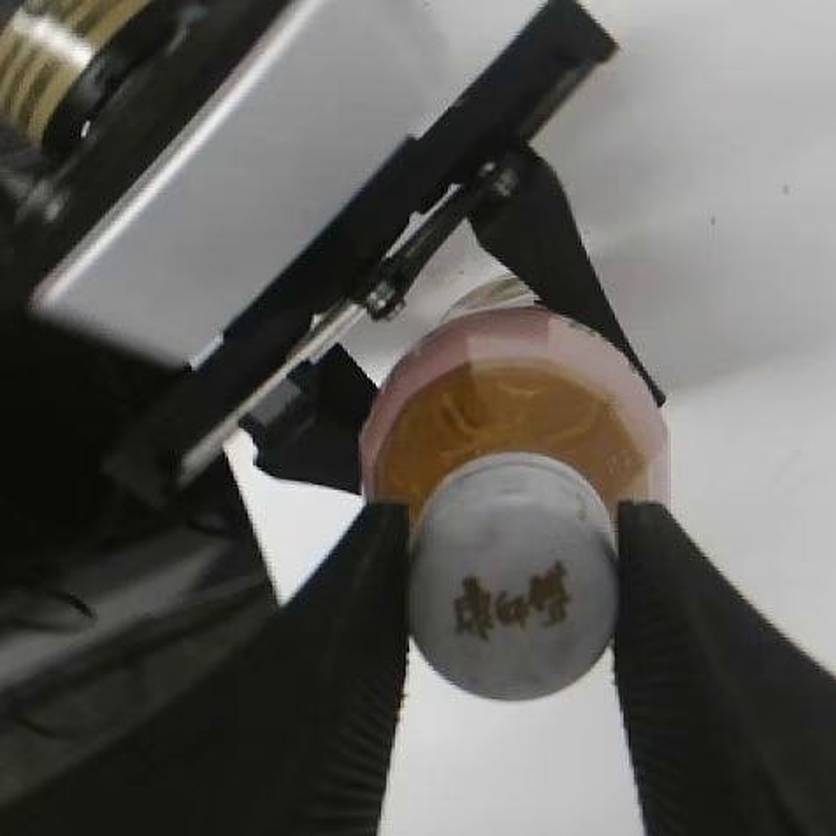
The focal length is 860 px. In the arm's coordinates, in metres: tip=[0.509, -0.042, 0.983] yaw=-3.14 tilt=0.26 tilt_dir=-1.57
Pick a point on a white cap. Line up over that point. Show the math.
White cap: pixel (511, 598)
Where the gripper would land: (515, 570)
Offset right in the image: about -0.001 m
Offset up in the image: about 0.002 m
Image right, in the arm's axes = (cos(yaw), sin(yaw)) = (cos(-3.14), sin(-3.14)) = (-1.000, -0.002)
Image up, in the arm's axes = (-sin(yaw), cos(yaw)) = (0.002, -1.000)
Move = offset right * image right + offset up * image up = -0.001 * (-1.000, -0.002) + 0.002 * (0.002, -1.000) = (0.001, -0.002) m
New position = tip + move = (0.509, -0.042) + (0.001, -0.002) = (0.510, -0.044) m
Length of the move = sqrt(0.001^2 + (-0.002)^2) = 0.002 m
Lined up before the move (within 0.02 m)? 0.002 < 0.02, so yes
